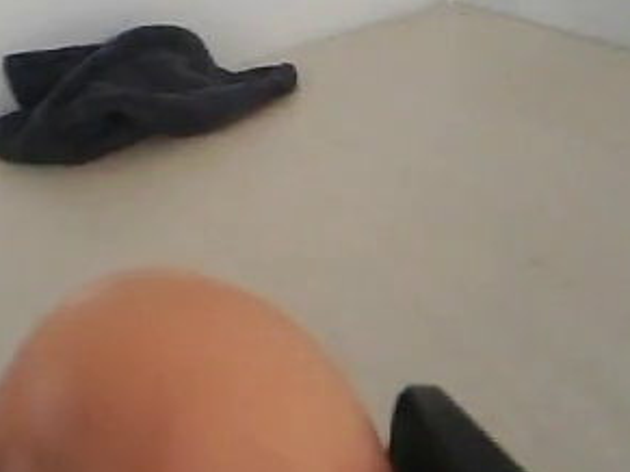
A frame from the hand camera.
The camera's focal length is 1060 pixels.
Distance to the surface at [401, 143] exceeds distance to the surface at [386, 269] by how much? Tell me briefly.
Around 13.6 centimetres, I think.
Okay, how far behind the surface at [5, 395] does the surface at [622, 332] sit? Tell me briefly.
Approximately 32.1 centimetres.
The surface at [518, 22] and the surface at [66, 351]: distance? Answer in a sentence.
The distance is about 74.5 centimetres.
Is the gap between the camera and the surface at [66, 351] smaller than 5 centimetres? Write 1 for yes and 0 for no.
0
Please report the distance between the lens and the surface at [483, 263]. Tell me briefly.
Depth: 48.2 centimetres.
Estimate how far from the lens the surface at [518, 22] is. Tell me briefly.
About 80.0 centimetres.
